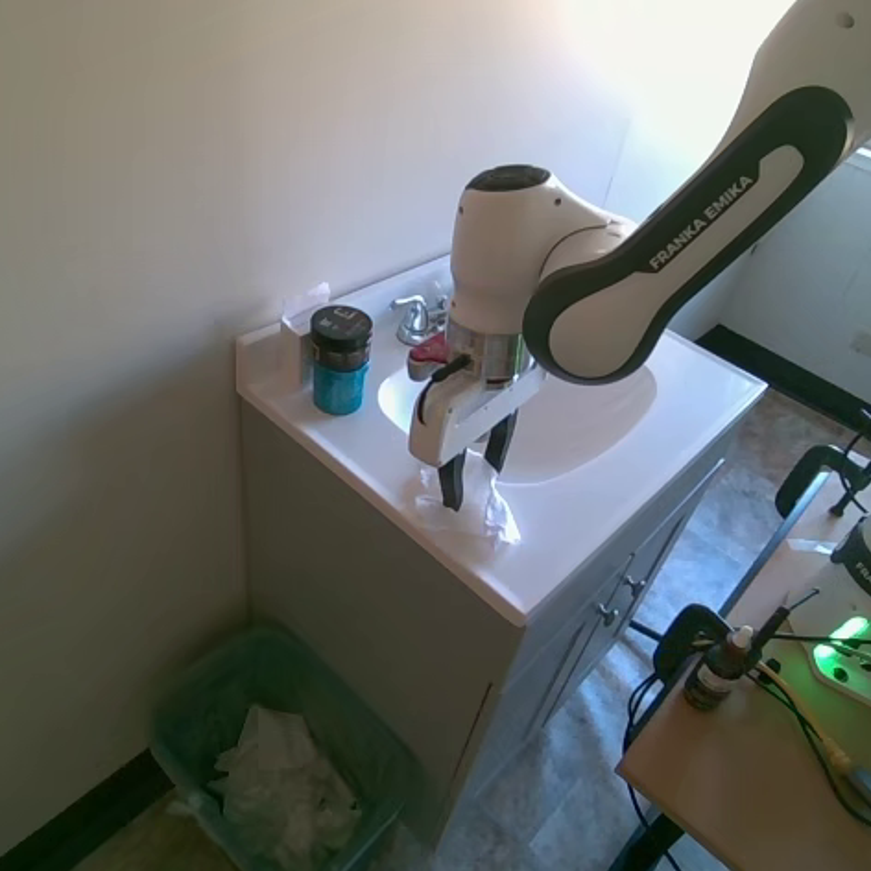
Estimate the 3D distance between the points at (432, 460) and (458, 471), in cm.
6.9
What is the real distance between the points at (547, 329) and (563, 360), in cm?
2.7
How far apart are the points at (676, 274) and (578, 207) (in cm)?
12.7
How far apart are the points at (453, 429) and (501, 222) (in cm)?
19.2
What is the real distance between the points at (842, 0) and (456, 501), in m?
0.516
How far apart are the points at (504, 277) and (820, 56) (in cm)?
26.1
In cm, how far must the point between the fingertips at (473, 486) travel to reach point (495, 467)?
3.6
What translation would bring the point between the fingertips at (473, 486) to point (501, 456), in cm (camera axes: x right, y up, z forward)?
3.1, 3.3, 0.1
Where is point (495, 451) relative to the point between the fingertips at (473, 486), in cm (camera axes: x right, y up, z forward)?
2.5, 3.9, 0.2
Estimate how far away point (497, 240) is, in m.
0.600
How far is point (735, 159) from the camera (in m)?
0.474
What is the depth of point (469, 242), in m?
0.613
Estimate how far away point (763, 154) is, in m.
0.468
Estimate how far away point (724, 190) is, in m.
0.481
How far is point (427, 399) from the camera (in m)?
0.652
